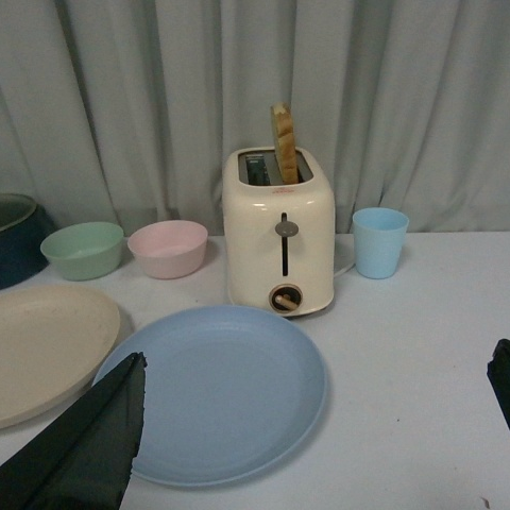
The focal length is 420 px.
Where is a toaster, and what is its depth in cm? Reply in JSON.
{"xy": [278, 223], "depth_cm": 44.4}
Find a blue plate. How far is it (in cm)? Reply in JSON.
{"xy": [236, 377], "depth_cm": 43.8}
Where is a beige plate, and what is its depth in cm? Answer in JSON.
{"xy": [21, 351], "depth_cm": 48.1}
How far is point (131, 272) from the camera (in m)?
0.63
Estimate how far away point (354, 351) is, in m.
0.47
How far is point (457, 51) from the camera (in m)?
0.55
